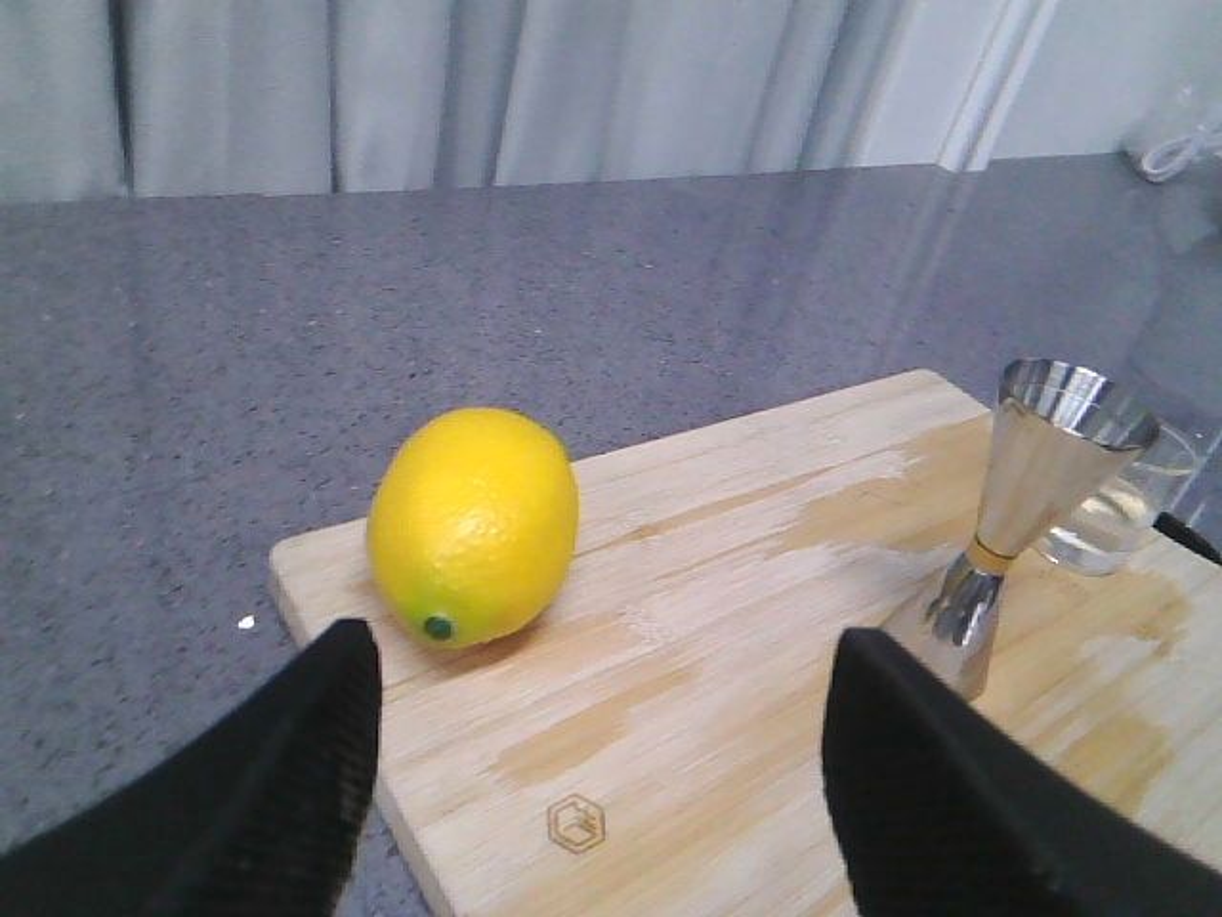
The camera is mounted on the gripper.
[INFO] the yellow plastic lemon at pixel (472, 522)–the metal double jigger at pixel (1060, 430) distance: 6.7 in
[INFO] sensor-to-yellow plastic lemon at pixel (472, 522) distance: 10.8 in
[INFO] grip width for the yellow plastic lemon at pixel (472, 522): 2.5 in
